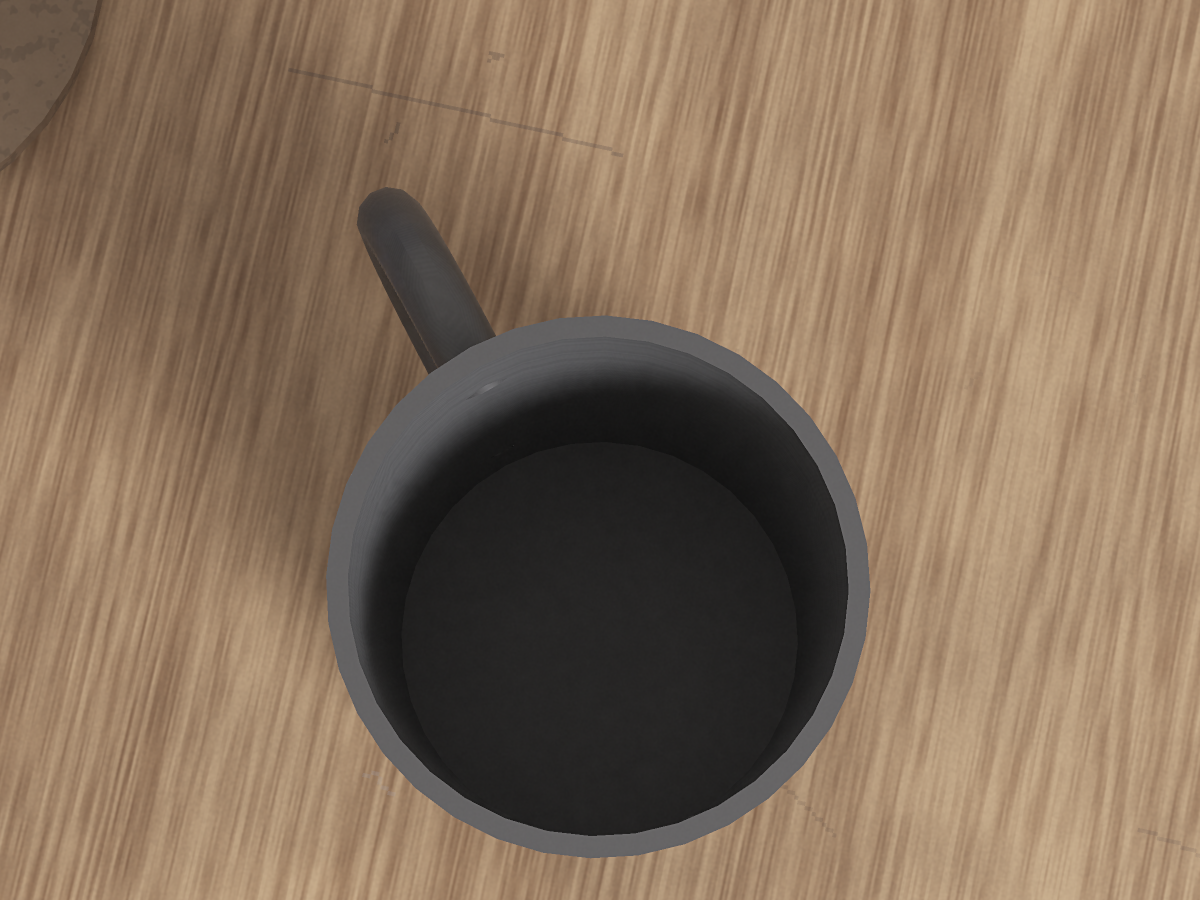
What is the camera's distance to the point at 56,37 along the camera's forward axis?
0.522m

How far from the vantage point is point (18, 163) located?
52.4 centimetres

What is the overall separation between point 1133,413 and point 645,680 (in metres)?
0.099

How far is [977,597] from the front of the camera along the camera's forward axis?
1.682ft

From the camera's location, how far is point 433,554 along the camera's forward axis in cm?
51.0

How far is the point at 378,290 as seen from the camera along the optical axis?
0.520m

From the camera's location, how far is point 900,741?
509 millimetres

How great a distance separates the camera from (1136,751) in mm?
509

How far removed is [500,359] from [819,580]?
0.239ft

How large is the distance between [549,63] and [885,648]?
12.1cm

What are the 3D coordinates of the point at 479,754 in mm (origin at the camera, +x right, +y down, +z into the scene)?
(-21, 53, 505)

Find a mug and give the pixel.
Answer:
(588, 570)

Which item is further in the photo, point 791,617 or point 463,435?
point 791,617

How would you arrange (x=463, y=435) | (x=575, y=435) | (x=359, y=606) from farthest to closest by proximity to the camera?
(x=575, y=435) > (x=463, y=435) > (x=359, y=606)

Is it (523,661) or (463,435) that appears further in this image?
(523,661)

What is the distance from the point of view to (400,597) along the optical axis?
497mm

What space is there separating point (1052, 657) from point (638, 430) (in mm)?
85

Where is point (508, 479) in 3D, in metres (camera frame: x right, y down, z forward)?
(-0.016, 0.005, 0.512)
